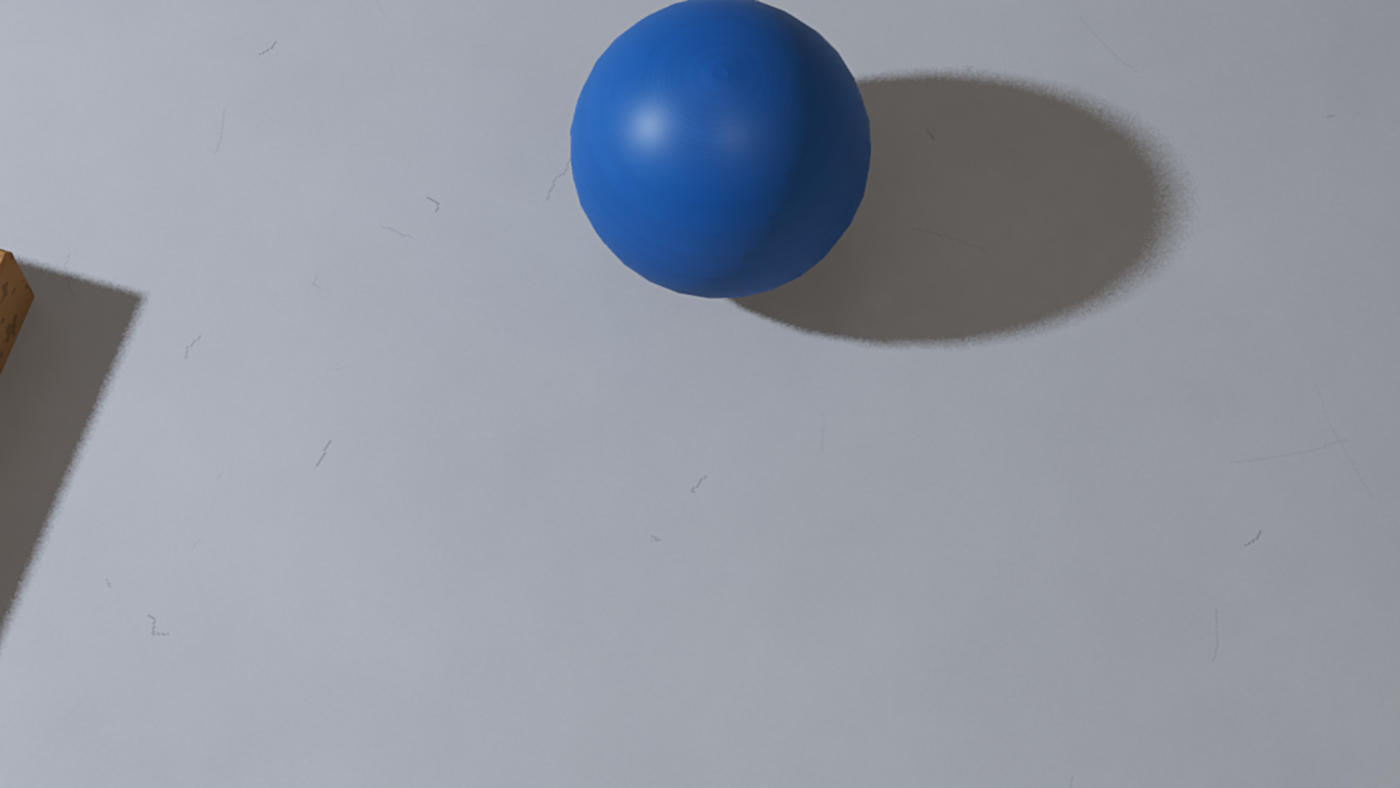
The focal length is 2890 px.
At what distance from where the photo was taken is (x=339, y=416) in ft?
1.818

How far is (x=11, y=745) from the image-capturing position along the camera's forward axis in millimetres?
529

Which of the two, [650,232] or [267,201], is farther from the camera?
[267,201]

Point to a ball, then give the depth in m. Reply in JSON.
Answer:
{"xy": [720, 147], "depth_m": 0.516}

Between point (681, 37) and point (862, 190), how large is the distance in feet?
0.150

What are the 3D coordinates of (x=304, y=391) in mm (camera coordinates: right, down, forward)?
(-76, 0, 556)

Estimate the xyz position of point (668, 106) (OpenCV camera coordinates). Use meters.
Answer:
(-0.006, -0.052, 0.518)

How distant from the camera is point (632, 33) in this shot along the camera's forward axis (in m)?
0.533

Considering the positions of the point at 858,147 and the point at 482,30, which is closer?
the point at 858,147

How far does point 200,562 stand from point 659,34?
0.431 feet

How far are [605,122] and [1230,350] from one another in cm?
13.1

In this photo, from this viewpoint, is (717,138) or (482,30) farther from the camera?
(482,30)

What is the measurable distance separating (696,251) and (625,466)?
0.160 feet

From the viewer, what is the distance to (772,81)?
519 mm

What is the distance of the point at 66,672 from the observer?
21.04 inches

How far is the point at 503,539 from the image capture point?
54.4cm

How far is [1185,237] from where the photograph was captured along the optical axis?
567 millimetres

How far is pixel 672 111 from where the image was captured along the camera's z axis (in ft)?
1.698
